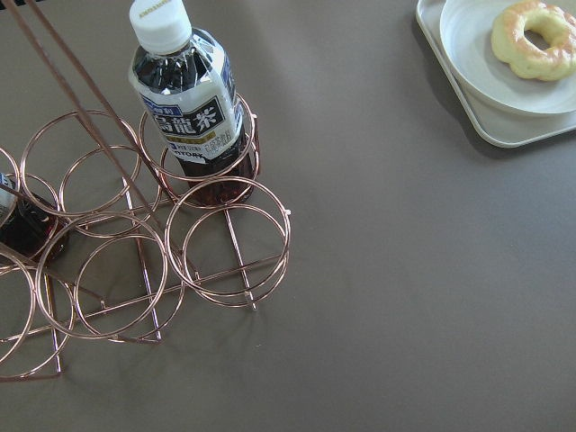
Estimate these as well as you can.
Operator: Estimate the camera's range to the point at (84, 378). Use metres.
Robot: 0.361 m.
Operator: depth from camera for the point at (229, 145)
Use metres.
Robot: 0.313 m.
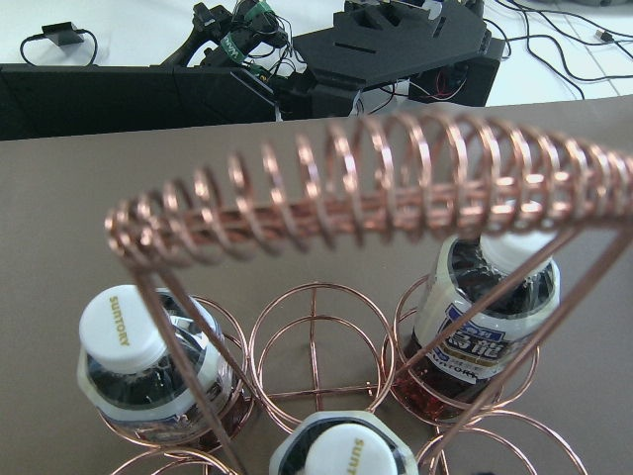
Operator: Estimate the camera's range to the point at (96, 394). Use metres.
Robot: 0.191 m.
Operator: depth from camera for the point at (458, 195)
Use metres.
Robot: 0.081 m.
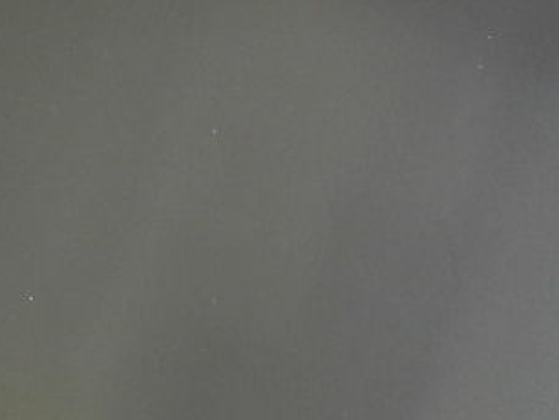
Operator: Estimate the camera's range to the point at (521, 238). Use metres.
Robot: 0.302 m.
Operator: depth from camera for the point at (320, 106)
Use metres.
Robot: 0.322 m.
